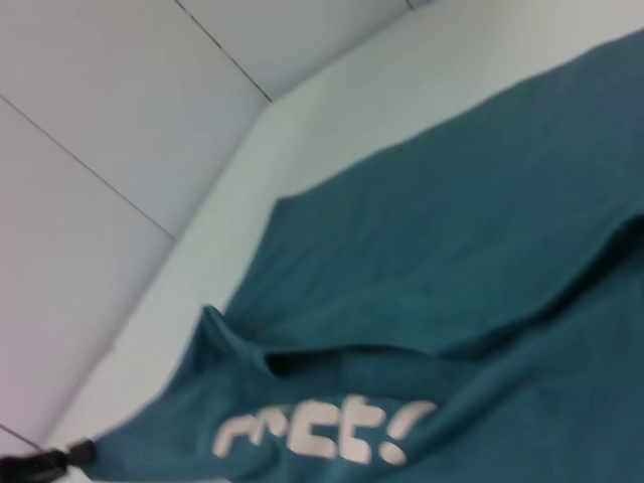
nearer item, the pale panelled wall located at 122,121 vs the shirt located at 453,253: The shirt.
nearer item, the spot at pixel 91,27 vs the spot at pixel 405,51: The spot at pixel 405,51.
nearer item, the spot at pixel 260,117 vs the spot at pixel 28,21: The spot at pixel 28,21.
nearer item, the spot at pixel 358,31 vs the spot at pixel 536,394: The spot at pixel 536,394.
